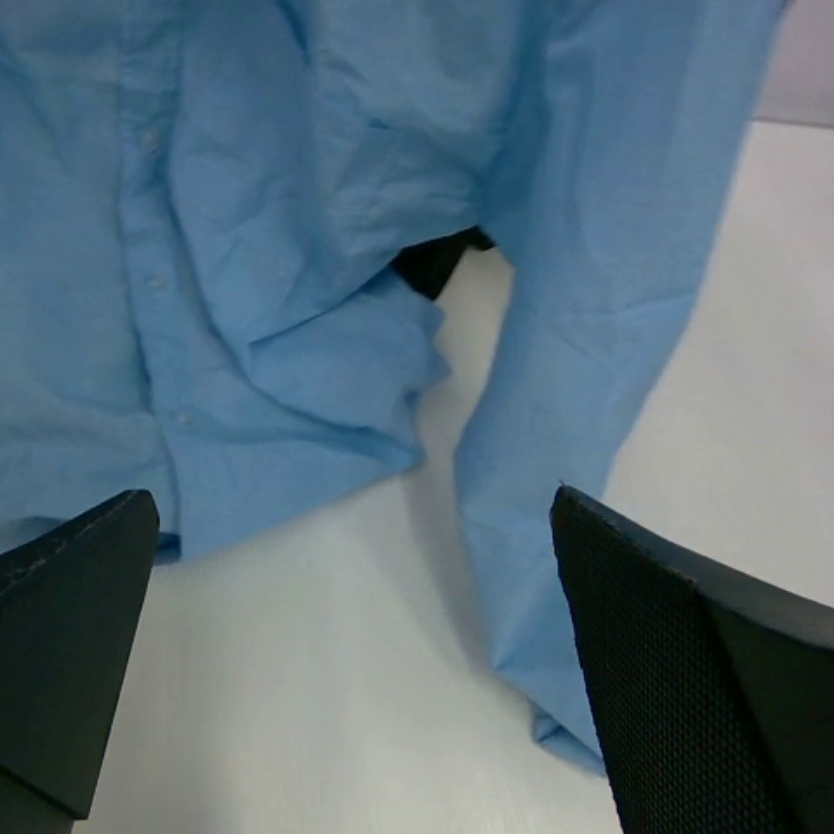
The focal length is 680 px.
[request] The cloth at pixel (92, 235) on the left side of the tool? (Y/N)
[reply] Y
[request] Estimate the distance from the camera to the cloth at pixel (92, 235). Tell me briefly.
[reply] The depth is 14.7 inches.
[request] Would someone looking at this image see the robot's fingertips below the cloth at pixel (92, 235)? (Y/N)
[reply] Y.
